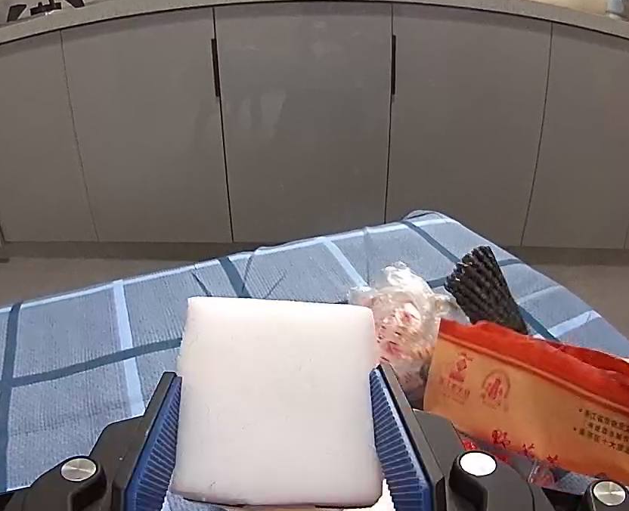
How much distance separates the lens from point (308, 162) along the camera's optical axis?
3.880 feet

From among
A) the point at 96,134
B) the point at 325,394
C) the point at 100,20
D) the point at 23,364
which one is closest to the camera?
the point at 325,394

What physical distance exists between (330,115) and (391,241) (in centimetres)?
72.2

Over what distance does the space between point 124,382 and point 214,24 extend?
3.133 feet

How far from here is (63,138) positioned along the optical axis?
1.14 meters

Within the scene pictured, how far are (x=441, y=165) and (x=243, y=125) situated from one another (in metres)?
0.52

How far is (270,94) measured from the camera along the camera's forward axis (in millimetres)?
1092

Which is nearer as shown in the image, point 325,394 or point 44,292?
point 325,394

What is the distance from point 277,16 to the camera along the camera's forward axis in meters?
0.99

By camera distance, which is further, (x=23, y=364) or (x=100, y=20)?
(x=100, y=20)

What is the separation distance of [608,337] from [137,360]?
387mm

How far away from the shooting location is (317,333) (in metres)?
0.13

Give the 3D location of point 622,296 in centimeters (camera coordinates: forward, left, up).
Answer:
(119.2, -94.0, -11.9)

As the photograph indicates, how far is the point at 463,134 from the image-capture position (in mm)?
1130

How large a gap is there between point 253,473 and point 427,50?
43.62 inches

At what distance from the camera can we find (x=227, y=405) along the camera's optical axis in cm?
11.2

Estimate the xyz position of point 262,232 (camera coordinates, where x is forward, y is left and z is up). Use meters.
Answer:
(1.291, 0.143, 0.064)

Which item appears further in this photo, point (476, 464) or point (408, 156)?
point (408, 156)

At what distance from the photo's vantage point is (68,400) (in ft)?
0.93

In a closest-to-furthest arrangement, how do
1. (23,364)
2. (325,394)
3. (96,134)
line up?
(325,394) < (23,364) < (96,134)

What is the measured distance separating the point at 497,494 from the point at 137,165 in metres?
1.26

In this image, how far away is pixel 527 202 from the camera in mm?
1222

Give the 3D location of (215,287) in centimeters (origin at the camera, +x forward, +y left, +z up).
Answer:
(39.8, 8.5, -2.8)
